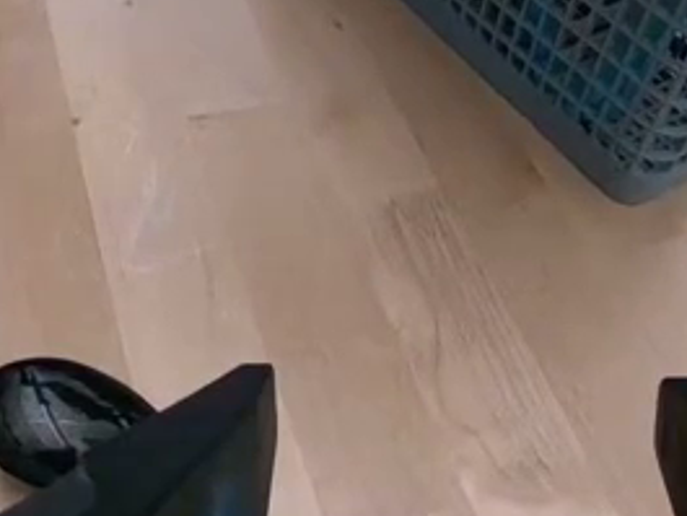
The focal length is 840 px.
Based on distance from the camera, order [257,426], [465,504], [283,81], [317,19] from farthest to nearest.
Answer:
1. [317,19]
2. [283,81]
3. [465,504]
4. [257,426]

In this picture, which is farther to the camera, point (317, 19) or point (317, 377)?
point (317, 19)

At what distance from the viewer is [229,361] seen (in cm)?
29.2

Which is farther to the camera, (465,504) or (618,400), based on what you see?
(618,400)

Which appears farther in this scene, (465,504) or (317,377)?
(317,377)

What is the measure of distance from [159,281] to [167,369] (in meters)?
0.037

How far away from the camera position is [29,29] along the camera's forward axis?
1.263 feet

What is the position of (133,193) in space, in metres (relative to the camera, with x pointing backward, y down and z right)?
(-0.333, -0.025, -0.081)

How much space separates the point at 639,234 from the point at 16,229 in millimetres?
249

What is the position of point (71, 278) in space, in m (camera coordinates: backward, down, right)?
(-0.306, 0.007, -0.097)

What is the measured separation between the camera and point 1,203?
12.71 inches

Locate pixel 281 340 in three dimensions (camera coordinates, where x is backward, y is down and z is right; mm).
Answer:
(-300, 29, -21)

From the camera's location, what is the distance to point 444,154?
367 mm

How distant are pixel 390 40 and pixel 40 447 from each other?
0.255 m

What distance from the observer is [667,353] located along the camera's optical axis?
315 millimetres

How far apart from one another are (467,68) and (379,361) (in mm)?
174

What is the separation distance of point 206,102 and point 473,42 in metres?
0.129

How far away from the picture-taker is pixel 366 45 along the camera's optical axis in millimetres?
408

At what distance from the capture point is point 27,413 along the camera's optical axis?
0.255 meters

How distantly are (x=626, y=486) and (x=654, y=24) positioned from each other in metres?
0.169

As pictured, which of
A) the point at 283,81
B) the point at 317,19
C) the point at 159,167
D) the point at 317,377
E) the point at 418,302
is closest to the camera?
the point at 317,377

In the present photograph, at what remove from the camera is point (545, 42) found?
1.168 feet

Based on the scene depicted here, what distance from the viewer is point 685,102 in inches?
12.38
